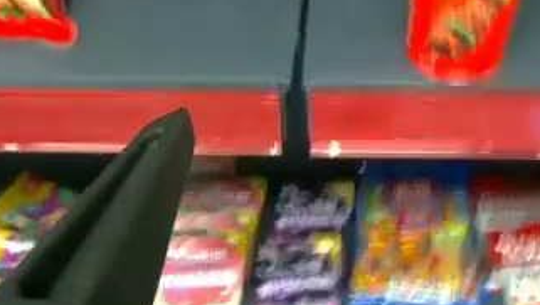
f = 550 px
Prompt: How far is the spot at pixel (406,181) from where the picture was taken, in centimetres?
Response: Approximately 76.4 cm

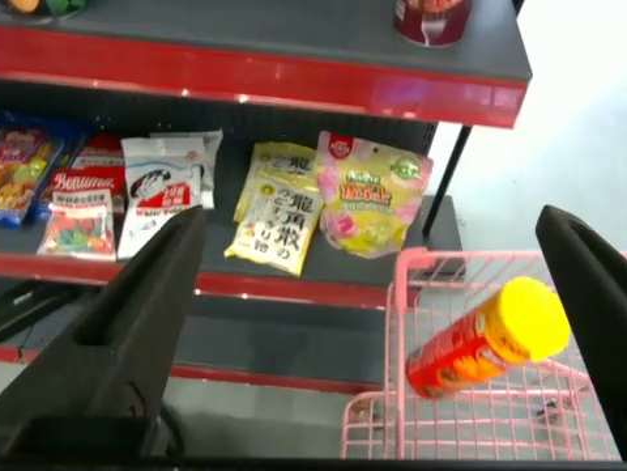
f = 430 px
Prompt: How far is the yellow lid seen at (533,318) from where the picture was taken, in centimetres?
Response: Approximately 35.5 cm

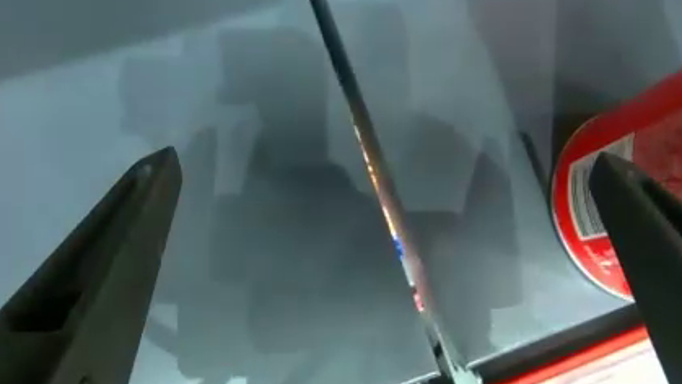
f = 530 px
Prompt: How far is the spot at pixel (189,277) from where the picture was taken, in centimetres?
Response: Approximately 17.1 cm

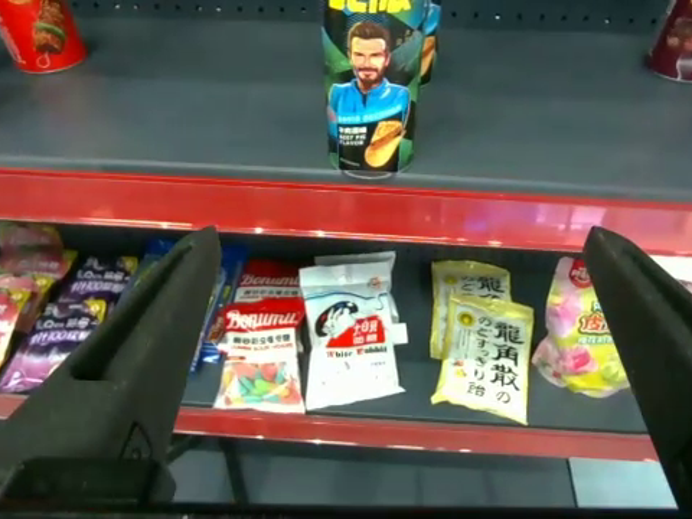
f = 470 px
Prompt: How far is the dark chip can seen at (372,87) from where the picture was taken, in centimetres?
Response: Approximately 29.7 cm

